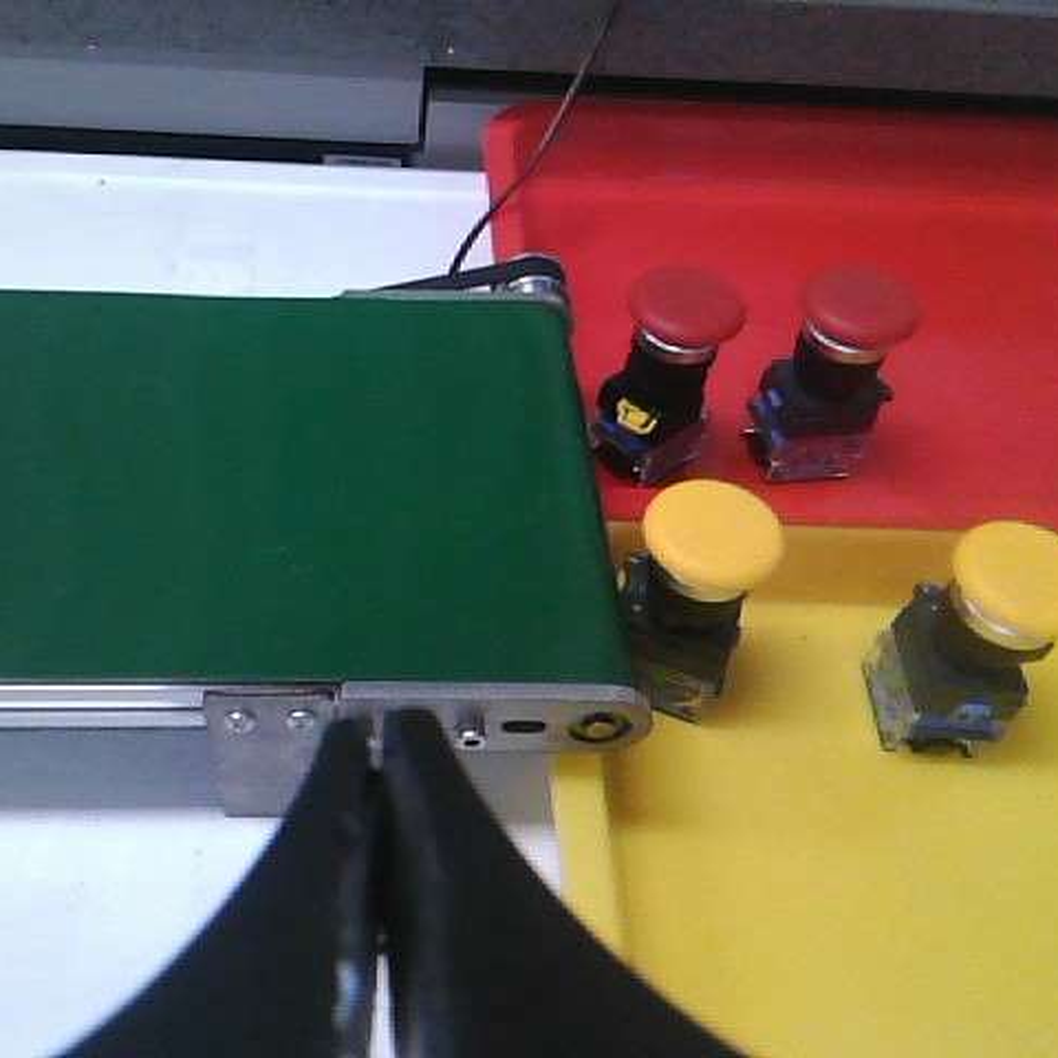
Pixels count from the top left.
the red button at (684, 307) how wide
(Unit: mm) No need to be exact. Format: JSON Answer: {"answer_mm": 36}
width of the yellow button at (715, 534) (mm)? No need to be exact. Format: JSON Answer: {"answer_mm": 35}
